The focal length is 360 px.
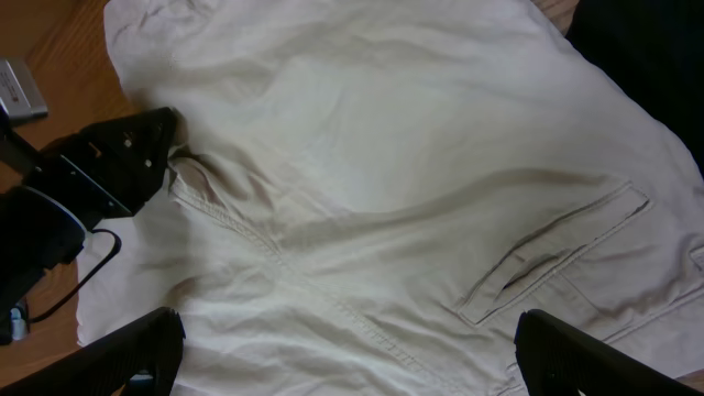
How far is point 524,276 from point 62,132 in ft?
1.777

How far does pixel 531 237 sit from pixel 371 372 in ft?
0.612

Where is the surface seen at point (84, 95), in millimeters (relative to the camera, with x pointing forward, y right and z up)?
(417, -312, 120)

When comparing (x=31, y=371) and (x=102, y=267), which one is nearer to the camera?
(x=102, y=267)

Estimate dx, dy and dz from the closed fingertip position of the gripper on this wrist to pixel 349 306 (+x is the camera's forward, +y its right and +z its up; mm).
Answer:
(229, 1, -65)

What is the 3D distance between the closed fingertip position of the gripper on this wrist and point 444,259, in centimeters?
20.2

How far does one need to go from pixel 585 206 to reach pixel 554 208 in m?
0.018

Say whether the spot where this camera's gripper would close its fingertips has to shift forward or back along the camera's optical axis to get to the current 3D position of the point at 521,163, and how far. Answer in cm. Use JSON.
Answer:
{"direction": "forward", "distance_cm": 15.4}

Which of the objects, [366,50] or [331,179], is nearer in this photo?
[366,50]

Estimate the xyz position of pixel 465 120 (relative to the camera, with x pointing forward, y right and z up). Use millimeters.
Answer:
(258, 85, 55)

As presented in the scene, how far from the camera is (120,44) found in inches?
14.92

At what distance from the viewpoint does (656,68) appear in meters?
0.209

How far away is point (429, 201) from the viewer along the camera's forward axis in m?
0.279

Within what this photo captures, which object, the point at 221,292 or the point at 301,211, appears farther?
the point at 221,292

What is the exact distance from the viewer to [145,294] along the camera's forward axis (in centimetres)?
43.5

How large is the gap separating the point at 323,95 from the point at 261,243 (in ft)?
0.510

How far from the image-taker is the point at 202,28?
334 mm

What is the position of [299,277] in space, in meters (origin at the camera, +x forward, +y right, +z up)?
(0.340, -0.047, -0.077)

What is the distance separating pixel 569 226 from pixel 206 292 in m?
0.354

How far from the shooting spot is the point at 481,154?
0.847 feet

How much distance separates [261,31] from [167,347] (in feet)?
0.948

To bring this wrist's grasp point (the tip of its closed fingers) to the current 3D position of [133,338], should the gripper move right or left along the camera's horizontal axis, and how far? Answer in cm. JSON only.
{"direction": "left", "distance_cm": 4.5}

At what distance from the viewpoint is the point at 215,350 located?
40.2cm

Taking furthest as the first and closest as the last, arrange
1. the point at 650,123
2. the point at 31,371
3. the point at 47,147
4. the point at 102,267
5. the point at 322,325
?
the point at 31,371 → the point at 102,267 → the point at 322,325 → the point at 47,147 → the point at 650,123

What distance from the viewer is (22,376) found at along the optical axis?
1.953ft

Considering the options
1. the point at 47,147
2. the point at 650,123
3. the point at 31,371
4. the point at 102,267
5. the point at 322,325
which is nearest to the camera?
the point at 650,123

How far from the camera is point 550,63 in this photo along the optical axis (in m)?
0.231
